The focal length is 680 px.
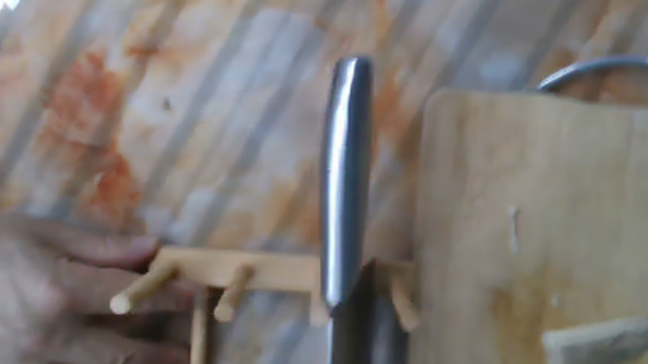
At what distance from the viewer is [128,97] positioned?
0.410 metres

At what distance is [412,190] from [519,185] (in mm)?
63

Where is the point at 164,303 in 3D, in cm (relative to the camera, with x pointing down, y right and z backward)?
(6.6, -8.6, -37.0)

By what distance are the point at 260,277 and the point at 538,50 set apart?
0.698 feet

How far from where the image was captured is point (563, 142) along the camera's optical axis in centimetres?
39.0

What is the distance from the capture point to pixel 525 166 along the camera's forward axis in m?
0.392

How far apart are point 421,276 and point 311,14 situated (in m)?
0.168

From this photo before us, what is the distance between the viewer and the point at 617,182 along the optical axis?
39.1 cm

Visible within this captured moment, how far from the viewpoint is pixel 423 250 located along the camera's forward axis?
0.396 m

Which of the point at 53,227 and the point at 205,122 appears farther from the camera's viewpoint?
the point at 205,122

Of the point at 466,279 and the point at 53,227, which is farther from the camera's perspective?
the point at 466,279

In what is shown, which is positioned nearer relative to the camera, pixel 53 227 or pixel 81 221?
pixel 53 227

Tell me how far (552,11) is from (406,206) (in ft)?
0.474

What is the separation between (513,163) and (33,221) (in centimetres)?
26.5

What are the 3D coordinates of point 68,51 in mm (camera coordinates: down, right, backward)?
(-77, -151, -409)

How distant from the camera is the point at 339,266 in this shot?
11.69 inches

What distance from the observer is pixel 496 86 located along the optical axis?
0.406 m

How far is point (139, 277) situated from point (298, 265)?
89 millimetres

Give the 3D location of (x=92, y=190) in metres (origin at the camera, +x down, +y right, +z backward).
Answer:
(0.005, -0.139, -0.414)

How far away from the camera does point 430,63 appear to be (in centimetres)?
40.6

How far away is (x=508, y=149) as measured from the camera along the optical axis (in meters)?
0.391
